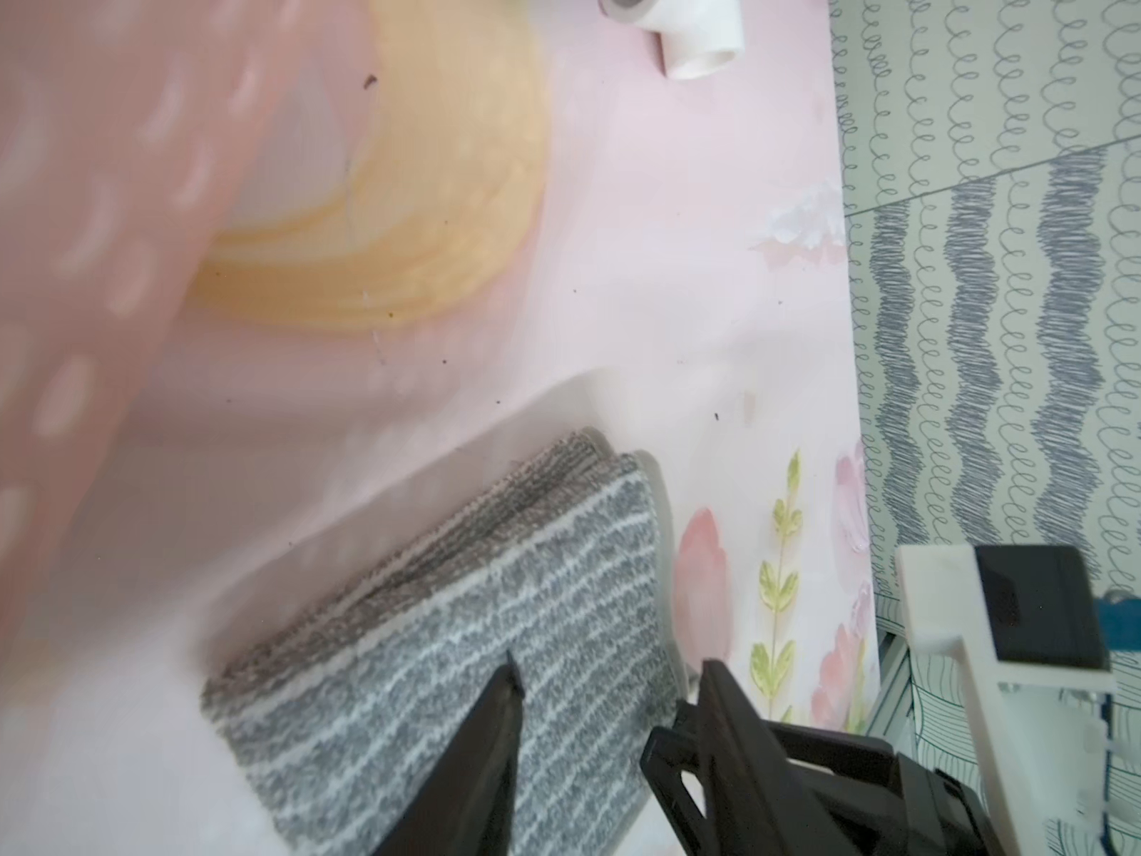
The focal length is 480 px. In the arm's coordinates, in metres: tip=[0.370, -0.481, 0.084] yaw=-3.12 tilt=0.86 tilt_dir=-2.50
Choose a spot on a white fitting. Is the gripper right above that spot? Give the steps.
White fitting: pixel (712, 48)
Where the gripper would land: (485, 613)
Error right in the image ≈ 0.100 m
Error up in the image ≈ 0.190 m
Image right, in the arm's axes = (cos(yaw), sin(yaw)) = (cos(-3.12), sin(-3.12)) = (-1.000, -0.022)
Image up, in the arm's axes = (-sin(yaw), cos(yaw)) = (0.022, -1.000)
Move = error right · image right + error up · image up = 0.100 · (-1.000, -0.022) + 0.190 · (0.022, -1.000) = (-0.096, -0.192) m
Target = tip + move = (0.370, -0.481) + (-0.096, -0.192) = (0.274, -0.673) m
Length of the move = √((-0.096)² + (-0.192)²) = 0.215 m
Lined up (within 0.02 m)? 0.215 ≥ 0.02, so no
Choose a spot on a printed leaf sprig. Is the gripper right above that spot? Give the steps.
Printed leaf sprig: pixel (779, 581)
Where the gripper would land: (485, 613)
Error right in the image ≈ 0.211 m
Error up in the image ≈ -0.046 m (measured in the arm's xy plane; from this camera angle, the point appears above the landing spot)
Image right, in the arm's axes = (cos(yaw), sin(yaw)) = (cos(-3.12), sin(-3.12)) = (-1.000, -0.022)
Image up, in the arm's axes = (-sin(yaw), cos(yaw)) = (0.022, -1.000)
Move = error right · image right + error up · image up = 0.211 · (-1.000, -0.022) + (-0.046) · (0.022, -1.000) = (-0.212, 0.041) m
Target = tip + move = (0.370, -0.481) + (-0.212, 0.041) = (0.158, -0.440) m
Length of the move = √((-0.212)² + 0.041²) = 0.216 m
Lined up (within 0.02 m)? 0.216 ≥ 0.02, so no
